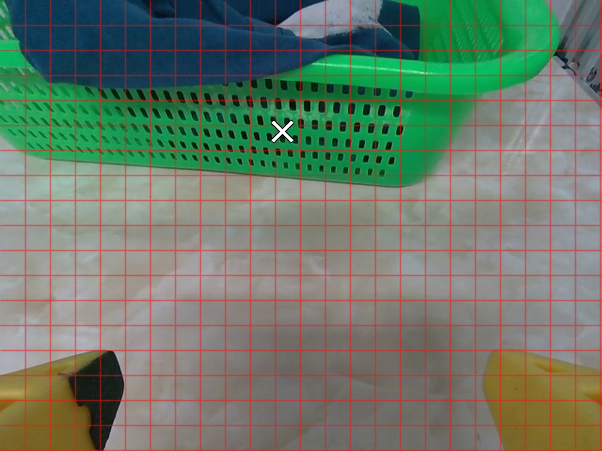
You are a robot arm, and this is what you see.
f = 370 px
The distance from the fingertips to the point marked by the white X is 14.2 cm.
